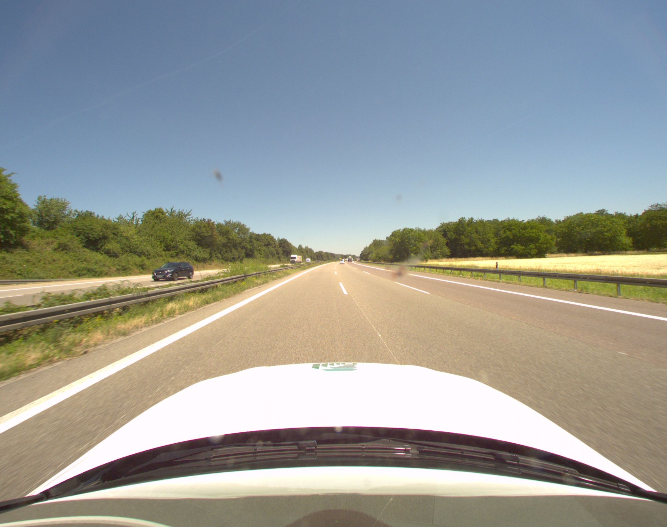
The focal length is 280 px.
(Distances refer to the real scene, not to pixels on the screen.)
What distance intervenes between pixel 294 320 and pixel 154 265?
44.6m

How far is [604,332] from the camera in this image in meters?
5.85

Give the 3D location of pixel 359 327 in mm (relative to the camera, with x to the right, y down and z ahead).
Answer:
(574, 1421, 6308)

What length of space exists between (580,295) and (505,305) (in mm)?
5079

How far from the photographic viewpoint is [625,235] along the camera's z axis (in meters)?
75.0

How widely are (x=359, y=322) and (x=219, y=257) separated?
70.4 meters

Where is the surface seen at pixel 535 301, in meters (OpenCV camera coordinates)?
(7.24, 1.34, 10.12)

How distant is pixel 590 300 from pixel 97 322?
50.0 ft

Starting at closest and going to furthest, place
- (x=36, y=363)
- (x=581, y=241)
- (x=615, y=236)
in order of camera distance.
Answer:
(x=36, y=363)
(x=615, y=236)
(x=581, y=241)

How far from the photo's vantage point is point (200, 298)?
33.2 ft

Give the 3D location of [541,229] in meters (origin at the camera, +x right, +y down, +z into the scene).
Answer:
(57.09, -9.27, 77.09)

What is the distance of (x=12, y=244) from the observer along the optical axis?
25.2 metres

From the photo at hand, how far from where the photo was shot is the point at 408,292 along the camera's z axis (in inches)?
525

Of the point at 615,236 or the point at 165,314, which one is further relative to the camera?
the point at 615,236

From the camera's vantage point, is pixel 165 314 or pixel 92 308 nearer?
pixel 92 308

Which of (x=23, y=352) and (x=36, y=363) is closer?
(x=36, y=363)

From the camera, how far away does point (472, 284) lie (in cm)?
1681

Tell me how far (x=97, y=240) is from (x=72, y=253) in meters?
4.62

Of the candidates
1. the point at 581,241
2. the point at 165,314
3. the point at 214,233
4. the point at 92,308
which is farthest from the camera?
the point at 581,241

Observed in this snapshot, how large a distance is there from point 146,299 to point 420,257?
7454cm

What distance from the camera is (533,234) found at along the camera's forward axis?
2957 inches

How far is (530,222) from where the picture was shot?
78.2m

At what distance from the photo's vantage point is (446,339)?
5.50 m
